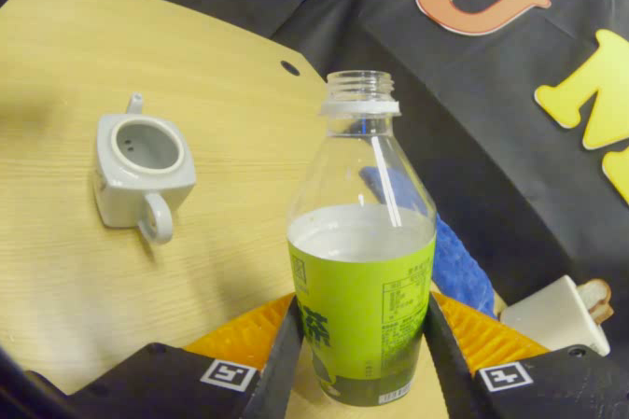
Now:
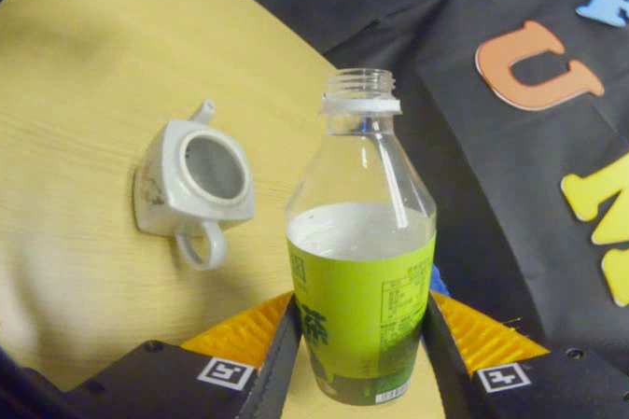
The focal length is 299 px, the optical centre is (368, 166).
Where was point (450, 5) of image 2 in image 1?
out of view
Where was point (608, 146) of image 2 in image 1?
[570, 52]
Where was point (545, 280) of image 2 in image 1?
[549, 196]
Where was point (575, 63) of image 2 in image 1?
out of view
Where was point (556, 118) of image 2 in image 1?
[511, 37]
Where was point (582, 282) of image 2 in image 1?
[589, 192]
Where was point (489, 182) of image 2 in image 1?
[462, 112]
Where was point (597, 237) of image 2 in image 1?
[588, 142]
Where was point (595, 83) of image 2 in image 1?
out of view
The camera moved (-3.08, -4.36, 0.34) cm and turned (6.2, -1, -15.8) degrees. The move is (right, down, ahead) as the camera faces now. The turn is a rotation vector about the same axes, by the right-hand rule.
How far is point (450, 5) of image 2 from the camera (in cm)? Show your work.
In image 1: out of view, so can't triangulate
Estimated depth ≈ 88.5 cm
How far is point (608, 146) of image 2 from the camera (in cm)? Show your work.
In image 1: (570, 52)
Lens distortion: too large to triangulate
Estimated depth ≈ 52.3 cm
